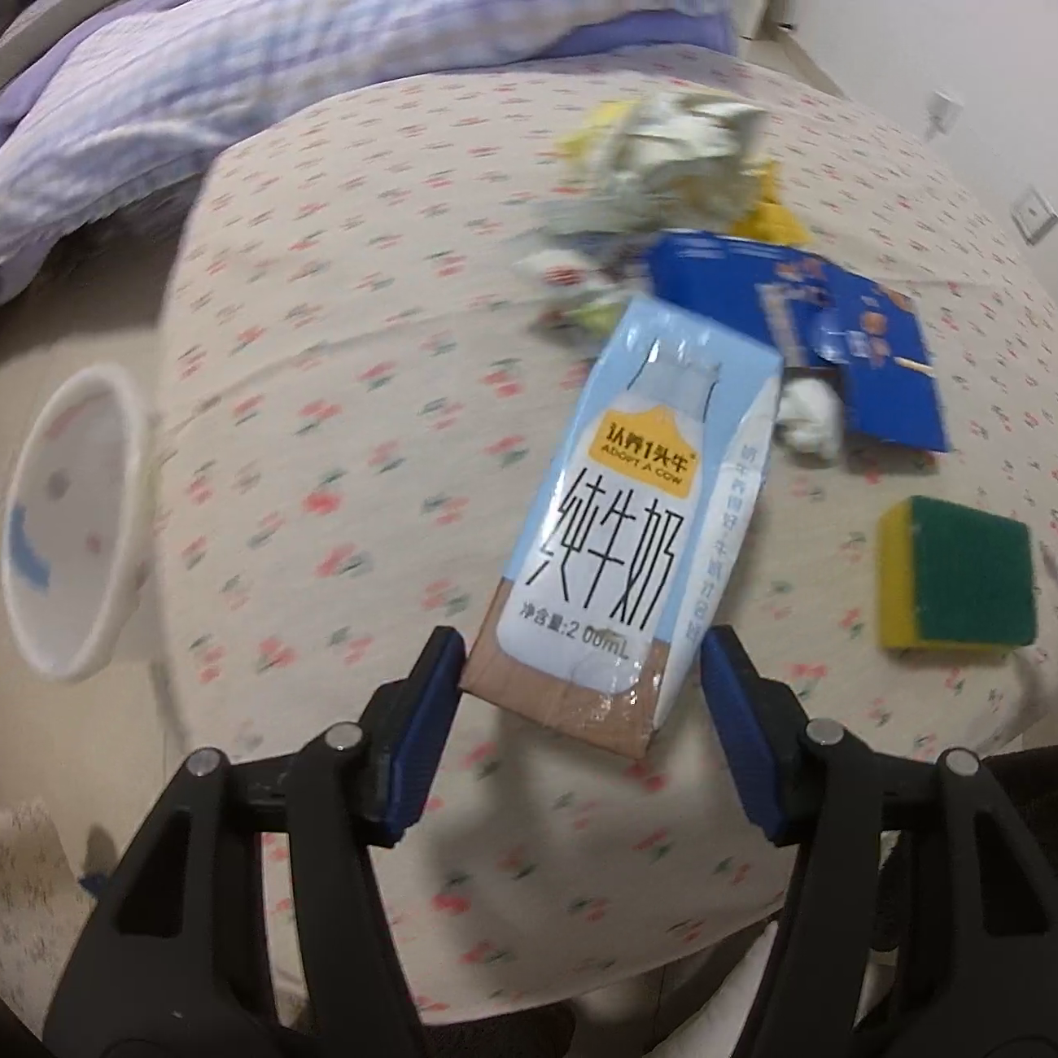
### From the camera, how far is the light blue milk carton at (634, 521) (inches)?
4.5

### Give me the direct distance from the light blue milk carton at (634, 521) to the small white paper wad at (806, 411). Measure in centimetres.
11.6

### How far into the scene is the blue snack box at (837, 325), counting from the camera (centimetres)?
18.8

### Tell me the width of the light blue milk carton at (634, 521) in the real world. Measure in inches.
2.0

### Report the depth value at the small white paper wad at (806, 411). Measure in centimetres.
18.8

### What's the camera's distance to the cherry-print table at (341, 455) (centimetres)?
18.3

